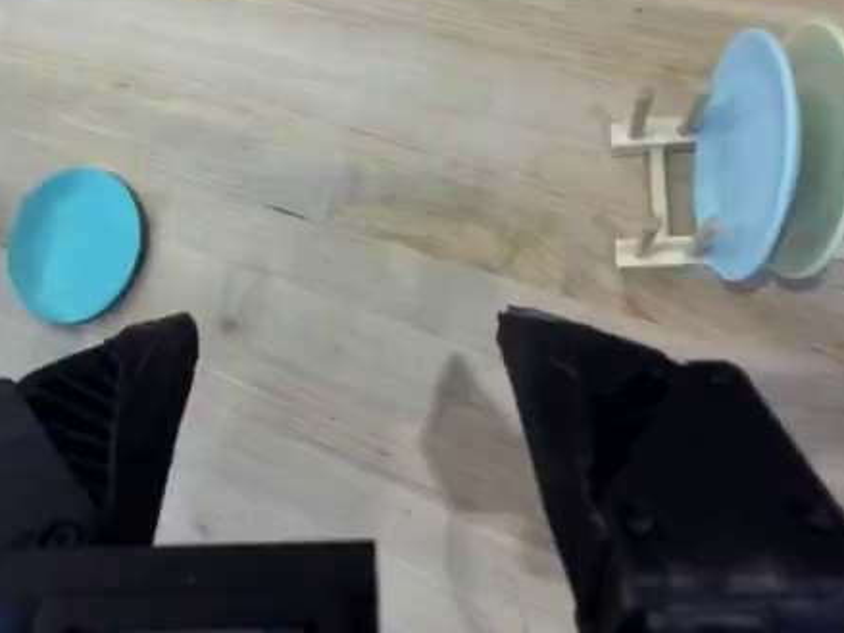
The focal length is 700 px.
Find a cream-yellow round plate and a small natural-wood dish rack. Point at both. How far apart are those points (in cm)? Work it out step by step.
Cream-yellow round plate: pixel (827, 143), depth ≈ 29.1 cm
Small natural-wood dish rack: pixel (658, 191), depth ≈ 39.0 cm
Difference in the image plane ≈ 2.7 cm
Depth difference = 39.0 − 29.1 = 9.9 cm
Total distance = √(difference in the image plane² + depth difference²) = √(2.7² + 9.9²) = 10.3 cm
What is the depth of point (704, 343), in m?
0.377
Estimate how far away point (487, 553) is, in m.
0.392
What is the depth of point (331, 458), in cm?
42.9
